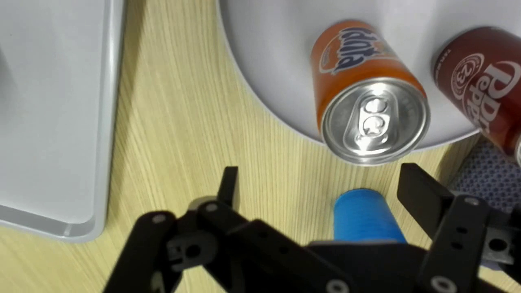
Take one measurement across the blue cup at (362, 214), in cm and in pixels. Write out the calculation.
Real size ≈ 5.9 cm
Edge pixels: (333, 214), (393, 216)
Apparent size = √((393 - 333)² + (216 - 214)²) = 60 px
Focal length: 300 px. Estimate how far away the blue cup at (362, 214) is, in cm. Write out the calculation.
Distance = focal length × real size / apparent size = 300 × 5.9 / 60 = 29.5 cm
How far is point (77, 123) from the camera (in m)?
0.29
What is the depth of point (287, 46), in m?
0.23
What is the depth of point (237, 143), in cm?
29.7
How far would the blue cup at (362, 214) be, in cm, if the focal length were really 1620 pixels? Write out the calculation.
Distance = focal length × real size / apparent size = 1620 × 5.9 / 60 = 159.3 cm
